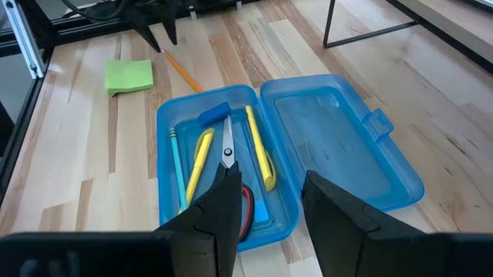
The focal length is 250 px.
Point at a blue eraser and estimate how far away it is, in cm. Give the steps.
Position in the image: (214, 115)
Edge pixels: (199, 123), (230, 108)
Span in the image = √((230 − 199)² + (123 − 108)²) = 34 px
Physical span ≈ 5.0 cm
Distance from the camera = focal length × physical span / span in the image = 250 × 5.0 / 34 = 36.8 cm
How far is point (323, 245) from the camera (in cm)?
8.2
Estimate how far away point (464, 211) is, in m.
0.27
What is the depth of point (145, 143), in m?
0.36
